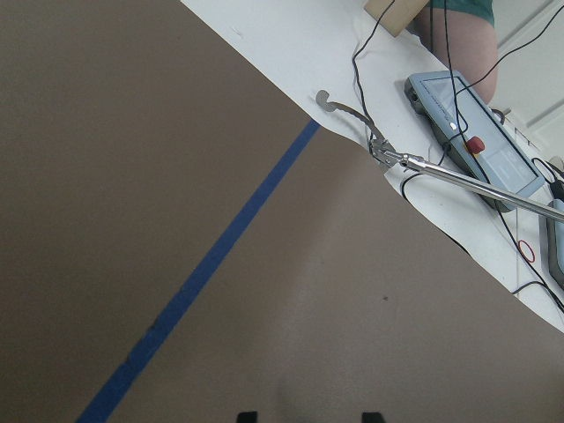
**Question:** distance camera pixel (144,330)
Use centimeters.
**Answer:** 20.5 centimeters

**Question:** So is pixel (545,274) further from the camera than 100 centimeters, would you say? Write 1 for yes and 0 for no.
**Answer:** 0

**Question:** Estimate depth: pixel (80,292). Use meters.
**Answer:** 0.199 meters

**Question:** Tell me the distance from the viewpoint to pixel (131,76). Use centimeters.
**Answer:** 28.5 centimeters

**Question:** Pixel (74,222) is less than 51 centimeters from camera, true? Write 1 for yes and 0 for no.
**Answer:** 1

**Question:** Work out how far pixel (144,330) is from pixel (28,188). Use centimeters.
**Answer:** 9.4 centimeters

